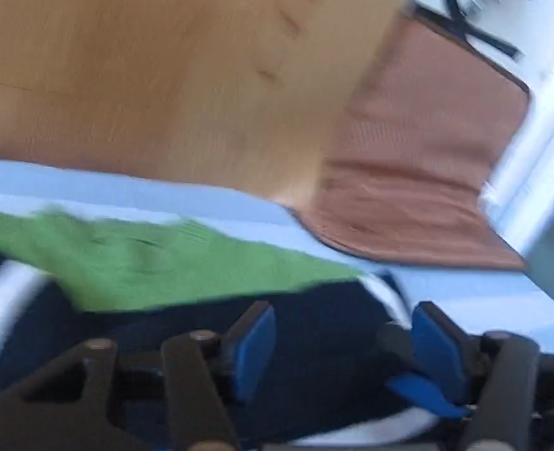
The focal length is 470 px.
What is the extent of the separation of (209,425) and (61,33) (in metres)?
0.364

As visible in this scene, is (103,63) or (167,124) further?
(167,124)

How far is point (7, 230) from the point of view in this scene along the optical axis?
281mm

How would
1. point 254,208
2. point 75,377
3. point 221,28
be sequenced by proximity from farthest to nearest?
point 254,208, point 221,28, point 75,377

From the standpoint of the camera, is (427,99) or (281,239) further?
(427,99)

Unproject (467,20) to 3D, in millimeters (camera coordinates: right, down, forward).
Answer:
(221, -246, 494)

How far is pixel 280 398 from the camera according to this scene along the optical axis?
0.844ft

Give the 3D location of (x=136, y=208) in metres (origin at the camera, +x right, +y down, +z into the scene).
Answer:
(-0.121, -0.014, 0.395)

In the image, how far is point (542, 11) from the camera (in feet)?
1.748

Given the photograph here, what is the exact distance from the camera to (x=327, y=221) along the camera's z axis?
0.493 m

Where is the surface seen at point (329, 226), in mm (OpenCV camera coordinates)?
(53, 1, 482)

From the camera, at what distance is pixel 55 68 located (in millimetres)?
350

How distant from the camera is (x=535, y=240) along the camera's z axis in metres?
0.657

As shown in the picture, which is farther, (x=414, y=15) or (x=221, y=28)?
(x=414, y=15)

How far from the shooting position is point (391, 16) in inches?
16.72

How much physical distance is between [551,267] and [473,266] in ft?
0.691

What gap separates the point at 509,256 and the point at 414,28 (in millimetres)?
332

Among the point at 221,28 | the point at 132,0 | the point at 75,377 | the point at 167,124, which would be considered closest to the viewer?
the point at 75,377

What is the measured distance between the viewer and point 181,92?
41.3cm

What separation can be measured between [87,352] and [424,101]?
51.0 centimetres

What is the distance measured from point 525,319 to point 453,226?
0.179 m

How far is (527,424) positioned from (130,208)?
371 millimetres

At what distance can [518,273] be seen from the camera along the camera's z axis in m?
0.562
